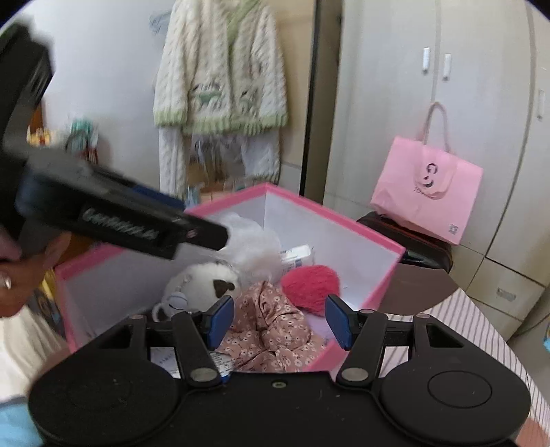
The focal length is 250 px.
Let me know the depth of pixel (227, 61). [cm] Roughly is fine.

77 centimeters

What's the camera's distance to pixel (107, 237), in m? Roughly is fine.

0.09 meters

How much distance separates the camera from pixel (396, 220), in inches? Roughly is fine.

30 inches

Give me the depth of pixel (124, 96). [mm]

1039 millimeters

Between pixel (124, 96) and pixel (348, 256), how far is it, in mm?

1427 millimeters

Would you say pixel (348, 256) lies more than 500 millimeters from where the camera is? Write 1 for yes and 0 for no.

0

